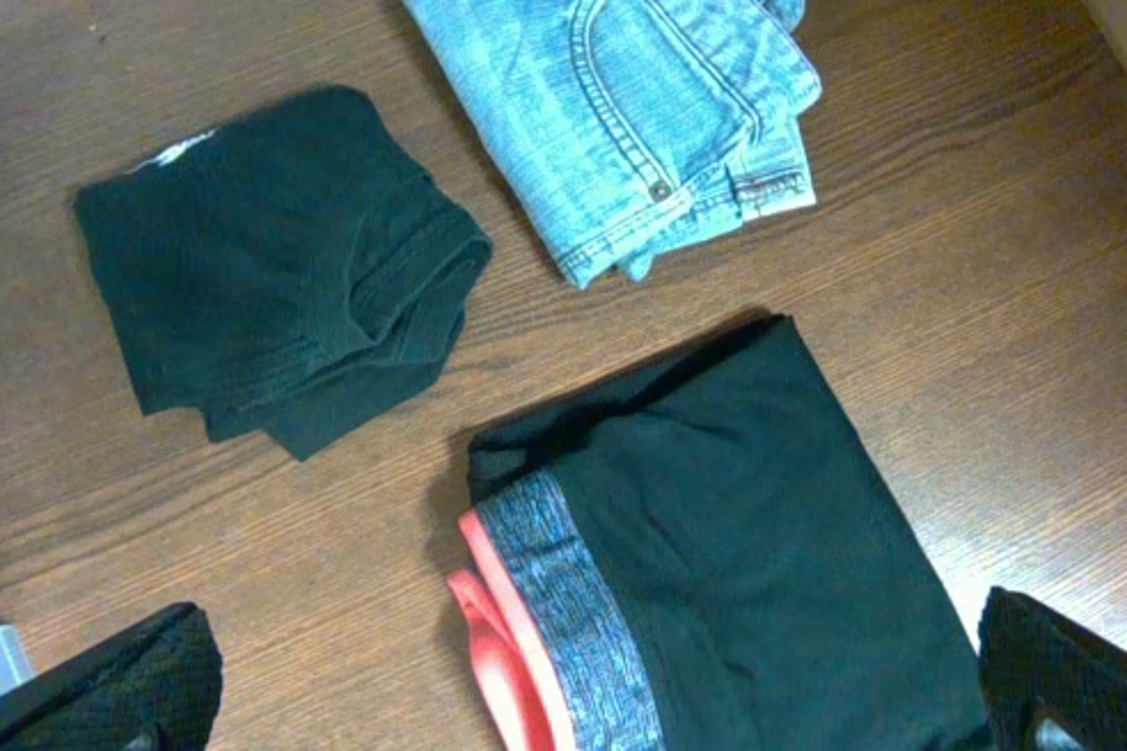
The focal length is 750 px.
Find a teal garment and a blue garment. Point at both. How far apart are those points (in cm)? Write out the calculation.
Teal garment: pixel (287, 250), depth ~ 33.8 cm
Blue garment: pixel (633, 76), depth ~ 35.1 cm
Difference in the image plane ~ 18.0 cm
Depth difference = 35.1 - 33.8 = 1.3 cm
Total distance = sqrt(difference in the image plane**2 + depth difference**2) = sqrt(18.0**2 + 1.3**2) = 18.0 cm
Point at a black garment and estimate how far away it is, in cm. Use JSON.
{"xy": [741, 523], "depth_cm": 33.7}
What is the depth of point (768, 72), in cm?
34.2
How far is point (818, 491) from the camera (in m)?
0.343
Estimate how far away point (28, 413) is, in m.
0.353
